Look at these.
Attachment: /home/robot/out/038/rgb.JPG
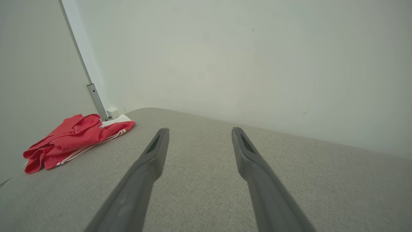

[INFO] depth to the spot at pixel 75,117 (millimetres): 454
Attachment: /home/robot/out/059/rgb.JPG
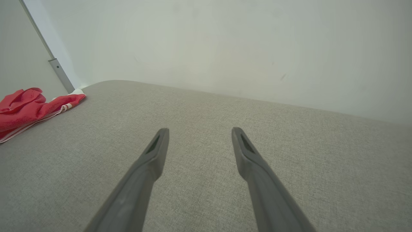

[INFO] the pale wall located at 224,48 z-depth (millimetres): 447
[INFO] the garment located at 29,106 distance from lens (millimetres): 315
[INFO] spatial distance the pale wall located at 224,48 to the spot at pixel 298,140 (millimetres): 328
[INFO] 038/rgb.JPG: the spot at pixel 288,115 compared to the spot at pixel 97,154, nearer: spot at pixel 97,154
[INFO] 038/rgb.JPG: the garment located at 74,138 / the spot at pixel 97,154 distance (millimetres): 65
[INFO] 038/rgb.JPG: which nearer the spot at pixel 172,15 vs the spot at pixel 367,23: spot at pixel 367,23
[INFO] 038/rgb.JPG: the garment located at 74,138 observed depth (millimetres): 358
